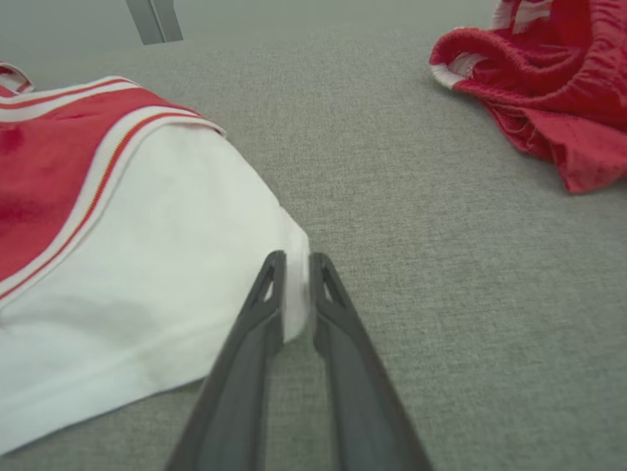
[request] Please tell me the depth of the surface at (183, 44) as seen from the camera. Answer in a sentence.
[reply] It's about 297 mm away.
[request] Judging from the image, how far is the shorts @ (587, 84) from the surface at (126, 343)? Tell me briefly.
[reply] 215 mm
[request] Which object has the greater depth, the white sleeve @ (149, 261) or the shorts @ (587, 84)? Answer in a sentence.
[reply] It's the shorts.
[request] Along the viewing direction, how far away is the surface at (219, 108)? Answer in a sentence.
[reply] The camera is 204 mm from the surface at (219, 108).
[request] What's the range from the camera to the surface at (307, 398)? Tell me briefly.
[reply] Estimated at 105 mm.
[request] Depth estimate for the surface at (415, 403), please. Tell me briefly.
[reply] Approximately 105 mm.
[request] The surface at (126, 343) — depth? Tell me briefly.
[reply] Approximately 109 mm.
